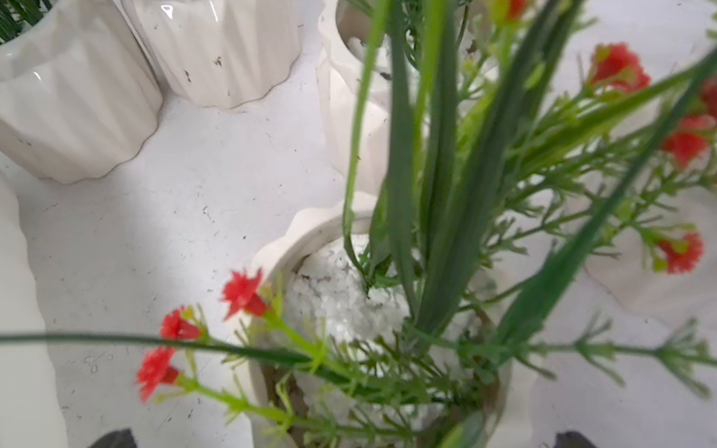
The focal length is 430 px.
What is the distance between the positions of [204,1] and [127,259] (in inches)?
4.88

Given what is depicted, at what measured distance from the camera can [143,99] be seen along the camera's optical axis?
0.759ft

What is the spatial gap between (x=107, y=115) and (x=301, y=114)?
0.336 ft

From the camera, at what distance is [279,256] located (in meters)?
0.127

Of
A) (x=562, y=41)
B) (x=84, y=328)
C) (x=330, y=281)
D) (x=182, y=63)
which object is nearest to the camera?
(x=562, y=41)

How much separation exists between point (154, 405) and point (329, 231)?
0.116 meters

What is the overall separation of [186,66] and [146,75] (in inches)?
1.16

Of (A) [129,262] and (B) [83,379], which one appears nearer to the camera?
(B) [83,379]

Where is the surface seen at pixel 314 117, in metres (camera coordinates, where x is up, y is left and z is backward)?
(0.058, 0.026, -0.246)

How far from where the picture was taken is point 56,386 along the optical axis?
189mm

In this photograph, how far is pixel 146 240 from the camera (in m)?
0.217

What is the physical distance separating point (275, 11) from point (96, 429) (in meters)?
0.203

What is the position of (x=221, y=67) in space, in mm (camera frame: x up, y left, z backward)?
(78, 74, -223)

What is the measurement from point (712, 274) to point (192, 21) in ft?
0.765

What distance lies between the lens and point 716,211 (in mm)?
140

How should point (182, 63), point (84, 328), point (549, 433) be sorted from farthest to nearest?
point (182, 63), point (84, 328), point (549, 433)

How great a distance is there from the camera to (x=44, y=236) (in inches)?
8.67

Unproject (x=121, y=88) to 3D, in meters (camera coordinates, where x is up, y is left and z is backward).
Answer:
(0.066, 0.123, -0.214)

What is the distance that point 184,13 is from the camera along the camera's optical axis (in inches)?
7.67

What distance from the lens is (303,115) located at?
0.811ft

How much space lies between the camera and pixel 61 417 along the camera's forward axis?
175 millimetres
